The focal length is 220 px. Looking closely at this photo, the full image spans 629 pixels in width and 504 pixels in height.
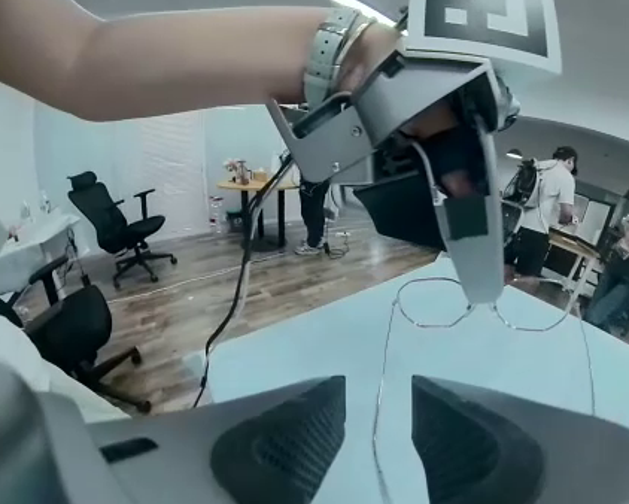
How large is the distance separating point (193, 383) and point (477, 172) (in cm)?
143.0

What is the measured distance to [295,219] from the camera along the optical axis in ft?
11.889

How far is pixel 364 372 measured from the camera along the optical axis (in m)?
0.317

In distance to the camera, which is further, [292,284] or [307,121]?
[292,284]

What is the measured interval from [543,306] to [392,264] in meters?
1.913

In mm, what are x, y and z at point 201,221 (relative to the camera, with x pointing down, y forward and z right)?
(-429, 3158, -1576)

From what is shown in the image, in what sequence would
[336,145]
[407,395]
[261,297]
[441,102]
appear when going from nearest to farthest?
[441,102], [336,145], [407,395], [261,297]

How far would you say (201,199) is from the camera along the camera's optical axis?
10.083 feet

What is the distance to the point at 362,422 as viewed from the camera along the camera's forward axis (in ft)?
0.788

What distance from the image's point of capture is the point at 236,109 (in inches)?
112.32

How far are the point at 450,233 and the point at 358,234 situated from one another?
309.0cm

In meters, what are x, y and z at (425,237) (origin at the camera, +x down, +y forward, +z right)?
(-0.011, 0.144, 0.077)

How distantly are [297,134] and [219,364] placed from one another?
0.352m

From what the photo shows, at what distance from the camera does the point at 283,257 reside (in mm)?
2464

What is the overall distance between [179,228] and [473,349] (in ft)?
11.540

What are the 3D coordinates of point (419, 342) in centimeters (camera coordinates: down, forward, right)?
(16.8, 36.3, 18.8)

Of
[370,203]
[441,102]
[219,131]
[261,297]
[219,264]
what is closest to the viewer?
[441,102]

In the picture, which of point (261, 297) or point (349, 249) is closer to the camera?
point (261, 297)

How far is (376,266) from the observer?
2280mm

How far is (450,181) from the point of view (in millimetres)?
107

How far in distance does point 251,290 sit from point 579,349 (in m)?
1.975

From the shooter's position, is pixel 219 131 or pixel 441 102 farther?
pixel 219 131

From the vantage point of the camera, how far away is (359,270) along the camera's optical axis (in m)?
2.188
